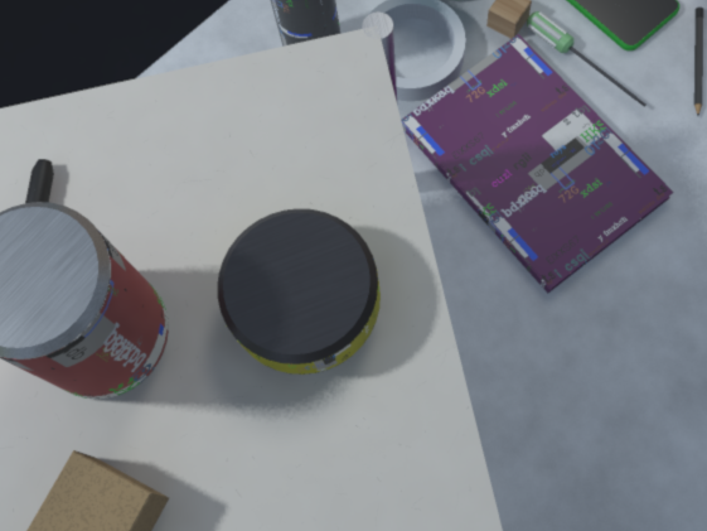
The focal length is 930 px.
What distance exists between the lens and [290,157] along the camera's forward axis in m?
0.546

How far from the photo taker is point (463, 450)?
19.19 inches

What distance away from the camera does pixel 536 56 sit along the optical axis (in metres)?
0.825

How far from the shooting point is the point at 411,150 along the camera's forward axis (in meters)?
0.820

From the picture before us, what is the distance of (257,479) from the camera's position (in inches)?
19.30

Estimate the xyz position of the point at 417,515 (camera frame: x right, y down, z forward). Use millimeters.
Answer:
(33, 128, 479)

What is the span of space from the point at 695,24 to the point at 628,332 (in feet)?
0.957

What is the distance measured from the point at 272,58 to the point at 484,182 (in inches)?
11.05

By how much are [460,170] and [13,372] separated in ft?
1.374

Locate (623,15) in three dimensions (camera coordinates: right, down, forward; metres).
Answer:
(0.242, -0.224, 0.836)

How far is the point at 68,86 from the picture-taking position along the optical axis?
137.3cm

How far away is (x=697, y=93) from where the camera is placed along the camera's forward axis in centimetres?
80.9

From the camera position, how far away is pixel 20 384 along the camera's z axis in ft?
1.692

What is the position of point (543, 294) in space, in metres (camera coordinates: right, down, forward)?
(0.157, 0.024, 0.771)

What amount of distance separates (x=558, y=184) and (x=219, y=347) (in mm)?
384

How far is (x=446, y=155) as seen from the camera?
2.629ft
